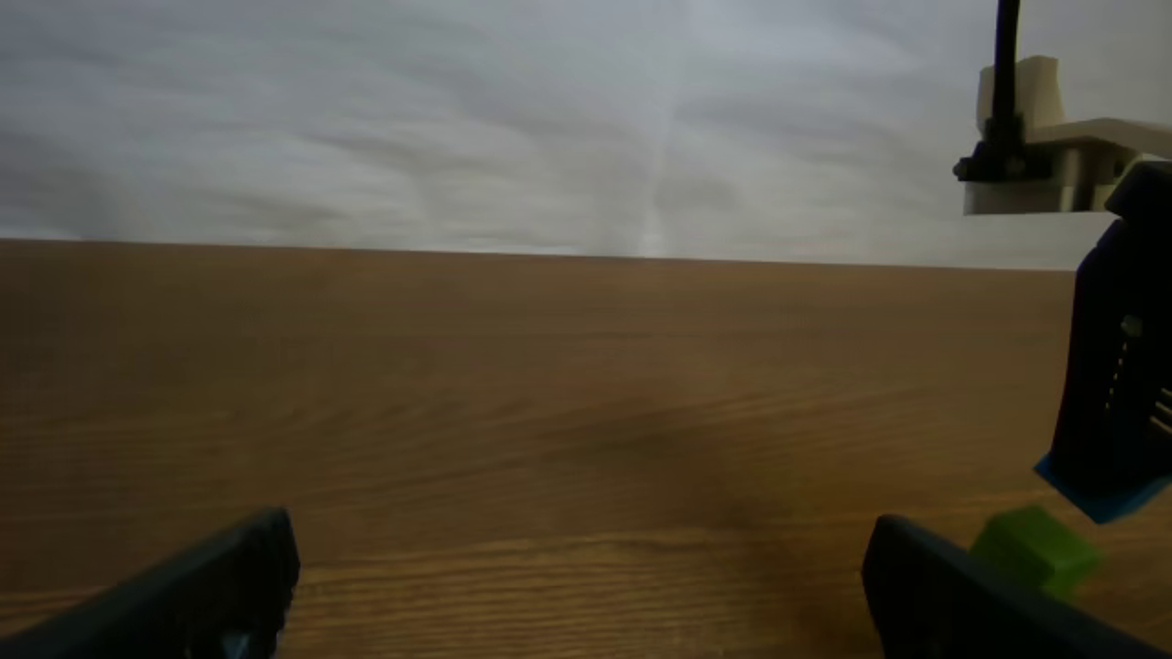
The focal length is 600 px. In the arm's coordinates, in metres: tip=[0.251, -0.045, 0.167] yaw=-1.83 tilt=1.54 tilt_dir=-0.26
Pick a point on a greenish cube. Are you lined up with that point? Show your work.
Greenish cube: pixel (1028, 542)
Where the gripper would land if lowered straight down: below the picture
Error right in the picture ≈ 0.197 m
Error up in the picture ≈ 0.109 m
Picture right, in the arm's axes = (cos(yaw), sin(yaw)) = (cos(-1.83), sin(-1.83)) = (-0.256, -0.967)
Picture up, in the arm's axes = (-sin(yaw), cos(yaw)) = (0.967, -0.256)
Move = error right × picture right + error up × picture up = 0.197 × (-0.256, -0.967) + 0.109 × (0.967, -0.256) = (0.055, -0.218) m
Target = tip + move = (0.251, -0.045) + (0.055, -0.218) = (0.306, -0.263) m
Length of the move = √(0.055² + (-0.218)²) = 0.225 m
Lined up (within 0.02 m)? 0.225 ≥ 0.02, so no
